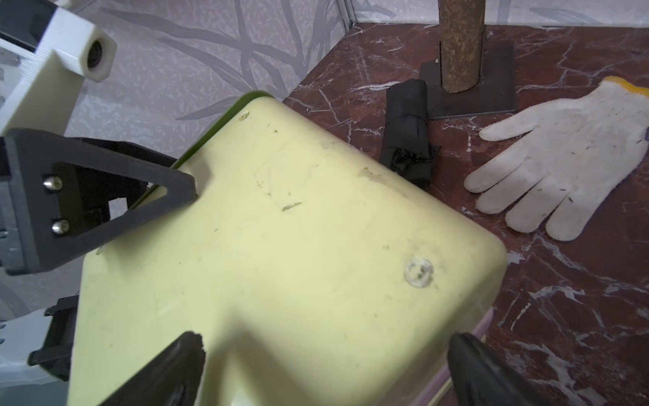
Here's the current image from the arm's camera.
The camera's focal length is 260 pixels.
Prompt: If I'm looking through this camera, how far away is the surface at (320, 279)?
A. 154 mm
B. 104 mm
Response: B.

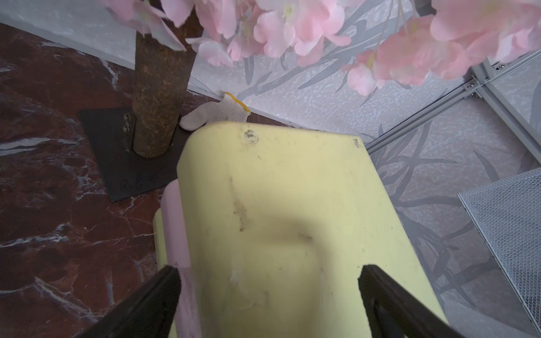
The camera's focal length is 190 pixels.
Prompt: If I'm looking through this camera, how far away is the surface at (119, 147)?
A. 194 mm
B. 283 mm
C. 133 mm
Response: B.

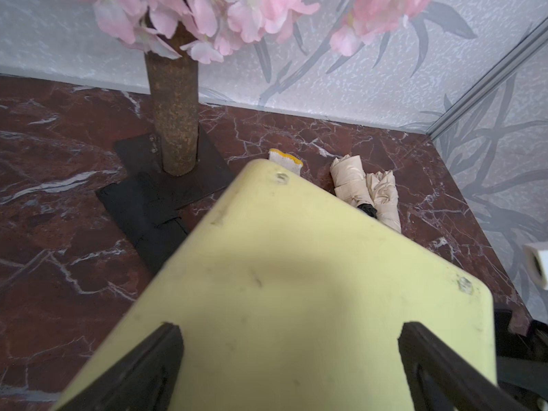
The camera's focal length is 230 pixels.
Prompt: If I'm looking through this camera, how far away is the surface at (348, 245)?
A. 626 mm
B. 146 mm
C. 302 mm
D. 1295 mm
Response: B.

